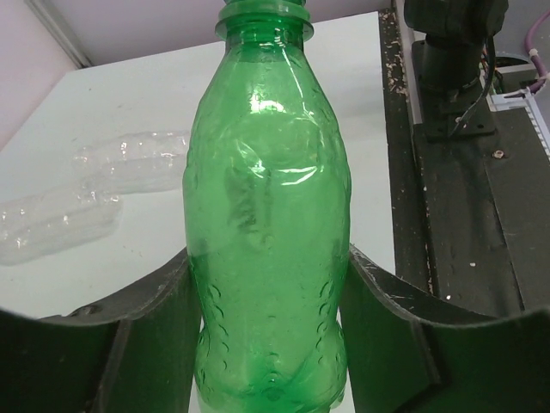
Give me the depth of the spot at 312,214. 10.0 centimetres
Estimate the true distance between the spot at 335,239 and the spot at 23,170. 65.3 centimetres
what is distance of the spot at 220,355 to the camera 11.2 centimetres
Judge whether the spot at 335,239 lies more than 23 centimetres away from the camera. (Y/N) N
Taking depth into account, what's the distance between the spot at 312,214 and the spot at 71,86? 82.2 centimetres
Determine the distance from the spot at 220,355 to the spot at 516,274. 26.8 centimetres
